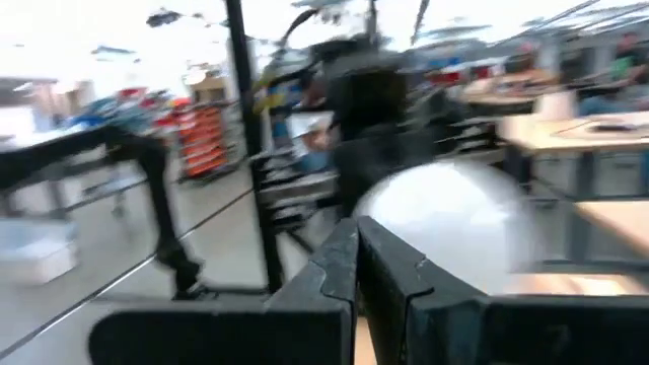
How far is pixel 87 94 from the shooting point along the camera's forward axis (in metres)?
3.886

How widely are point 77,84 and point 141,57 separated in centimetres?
81.9

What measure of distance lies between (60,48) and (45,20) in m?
0.286

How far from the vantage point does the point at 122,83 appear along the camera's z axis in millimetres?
4127

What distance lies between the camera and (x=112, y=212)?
12.131 ft

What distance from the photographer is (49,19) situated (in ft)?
11.793

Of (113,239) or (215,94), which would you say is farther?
(215,94)

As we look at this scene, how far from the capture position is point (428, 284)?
0.063 m

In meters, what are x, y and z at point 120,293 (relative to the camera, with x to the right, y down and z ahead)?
(-1.320, 0.743, 2.116)

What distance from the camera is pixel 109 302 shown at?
79.72 inches

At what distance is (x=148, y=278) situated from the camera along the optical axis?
7.449ft

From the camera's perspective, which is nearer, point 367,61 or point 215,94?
point 367,61

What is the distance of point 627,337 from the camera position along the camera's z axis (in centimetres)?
3.5

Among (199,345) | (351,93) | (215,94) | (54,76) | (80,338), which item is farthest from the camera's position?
(215,94)

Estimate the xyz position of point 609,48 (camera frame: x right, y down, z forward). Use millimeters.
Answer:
(3440, -1572, 3902)

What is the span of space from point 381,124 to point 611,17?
5298 mm

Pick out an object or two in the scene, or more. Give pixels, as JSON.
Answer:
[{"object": "globe", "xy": [390, 219]}]

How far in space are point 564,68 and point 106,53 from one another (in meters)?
5.648
